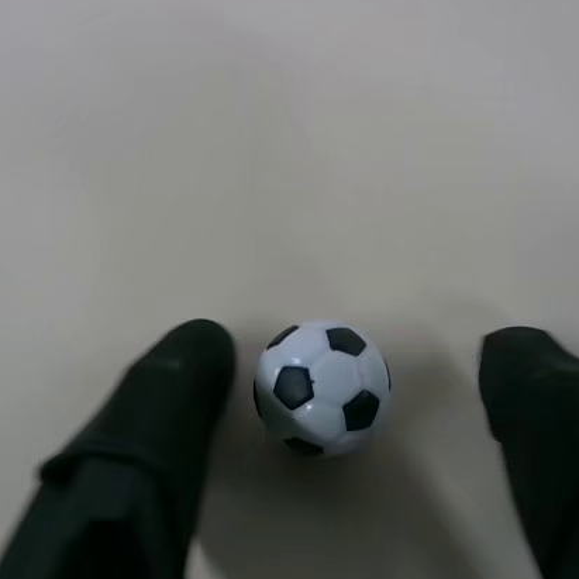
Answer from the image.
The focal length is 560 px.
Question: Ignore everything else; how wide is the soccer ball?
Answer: 21 mm

